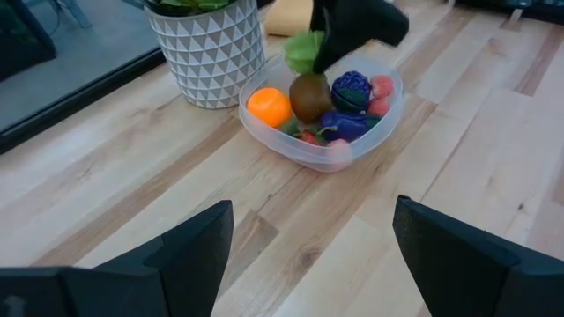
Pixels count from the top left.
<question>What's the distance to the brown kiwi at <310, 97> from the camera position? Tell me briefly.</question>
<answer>Its depth is about 31.6 cm.</answer>
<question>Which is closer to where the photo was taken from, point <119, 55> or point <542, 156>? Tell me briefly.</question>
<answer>Point <542, 156>.</answer>
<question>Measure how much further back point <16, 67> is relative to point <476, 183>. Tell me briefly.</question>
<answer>184.1 cm behind.</answer>
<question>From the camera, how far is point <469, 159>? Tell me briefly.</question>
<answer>It's 31.3 cm away.</answer>
